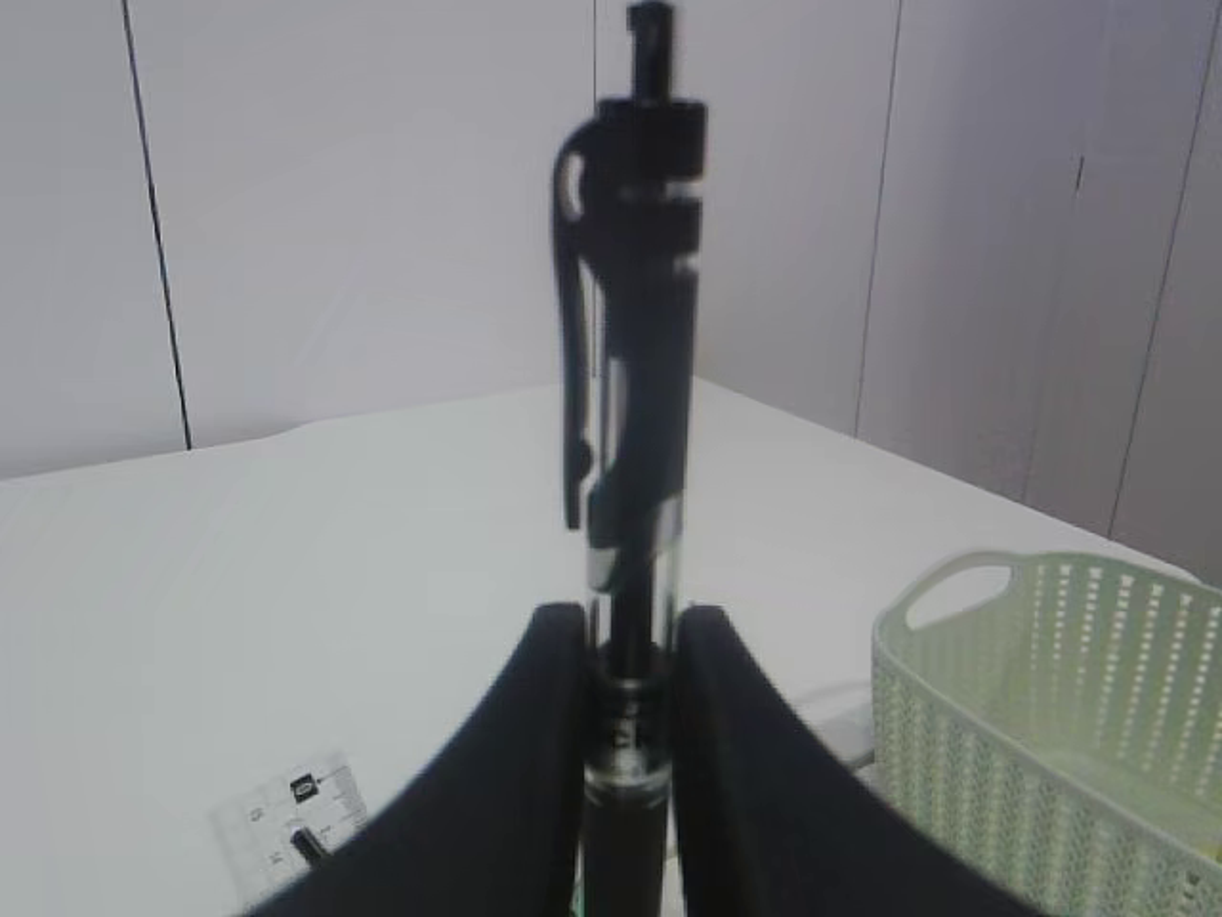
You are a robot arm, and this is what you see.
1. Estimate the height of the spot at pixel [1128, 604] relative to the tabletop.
~75 mm
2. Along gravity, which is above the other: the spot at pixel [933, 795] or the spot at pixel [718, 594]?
The spot at pixel [933, 795]
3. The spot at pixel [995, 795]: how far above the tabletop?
~73 mm
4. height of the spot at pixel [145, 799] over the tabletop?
~0 mm
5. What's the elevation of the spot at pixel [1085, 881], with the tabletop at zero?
~66 mm
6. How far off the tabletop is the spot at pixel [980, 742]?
~88 mm
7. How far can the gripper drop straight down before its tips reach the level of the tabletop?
~204 mm
